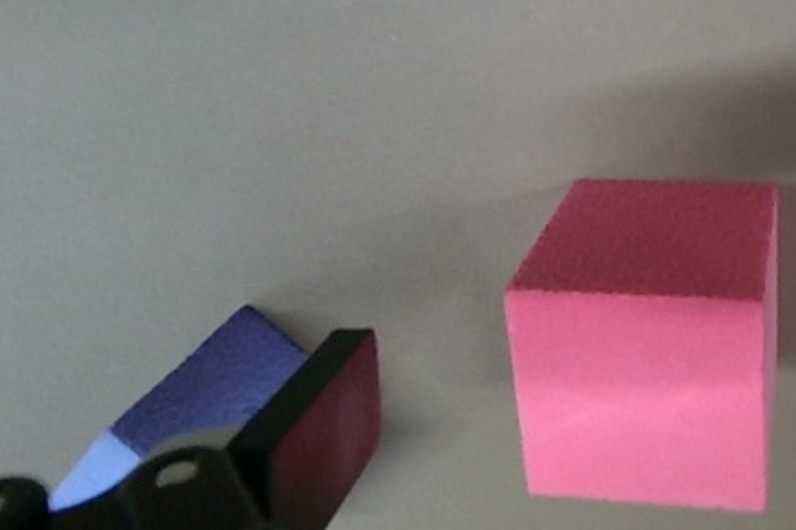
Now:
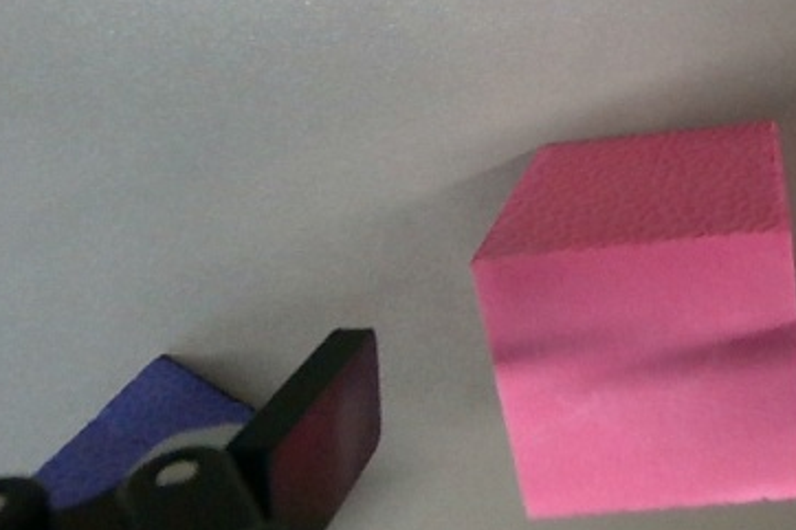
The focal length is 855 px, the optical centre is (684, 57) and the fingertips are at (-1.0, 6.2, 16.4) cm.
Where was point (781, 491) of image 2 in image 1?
[735, 503]
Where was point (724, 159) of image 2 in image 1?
[724, 220]
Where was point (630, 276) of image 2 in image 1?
[630, 320]
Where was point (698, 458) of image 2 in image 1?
[671, 468]
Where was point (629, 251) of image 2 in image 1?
[631, 300]
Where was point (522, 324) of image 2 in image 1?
[539, 347]
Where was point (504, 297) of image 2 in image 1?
[527, 324]
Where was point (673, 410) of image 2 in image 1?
[655, 428]
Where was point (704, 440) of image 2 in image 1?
[677, 455]
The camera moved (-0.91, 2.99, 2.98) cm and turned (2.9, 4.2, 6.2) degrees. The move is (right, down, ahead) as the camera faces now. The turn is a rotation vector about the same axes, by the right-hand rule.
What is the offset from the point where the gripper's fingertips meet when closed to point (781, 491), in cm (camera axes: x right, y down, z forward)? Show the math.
In image 1: (735, 503)
Lens distortion: small
Without the rotation = (735, 503) rotated by (-2.9, -4.2, -6.2) degrees = (724, 553)
Disparity in y = 553 - 491 = 62 px
Pixels from centre = 553 - 57 = 496 px
Depth = (focal length * move down - pixels from centre * move ahead) / disparity = (855 * 2.99 - 496 * 2.98) / 62 = (2556.45 - 1478.08) / 62 = 1078.37 / 62 = 17.4 cm
Right of the camera = (x - centre x) * depth / focal length = (781 - 684) * 17.4 / 855 = 2.0 cm
Down from the camera = (y - centre y) * depth / focal length = (491 - 57) * 17.4 / 855 = 8.8 cm
Offset = (right, down, depth) - fingertips = (2.0, 8.8, 17.4) - (-1.0, 6.2, 16.4) = (3.0, 2.6, 1.0) cm
Would the fingertips close on that exact spot? no
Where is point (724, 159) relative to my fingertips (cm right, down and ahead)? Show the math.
In image 1: (724, 220)
Lens distortion: small
Without the rotation = (724, 220) rotated by (-2.9, -4.2, -6.2) degrees = (681, 263)
Disparity in y = 263 - 159 = 104 px
Pixels from centre = 263 - 57 = 206 px
Depth = (focal length * move down - pixels from centre * move ahead) / disparity = (855 * 2.99 - 206 * 2.98) / 104 = (2556.45 - 613.88) / 104 = 1942.57 / 104 = 18.7 cm
Right of the camera = (x - centre x) * depth / focal length = (724 - 684) * 18.7 / 855 = 0.9 cm
Down from the camera = (y - centre y) * depth / focal length = (159 - 57) * 18.7 / 855 = 2.2 cm
Offset = (right, down, depth) - fingertips = (0.9, 2.2, 18.7) - (-1.0, 6.2, 16.4) = (1.9, -4.0, 2.3) cm
Would the fingertips close on that exact spot? no
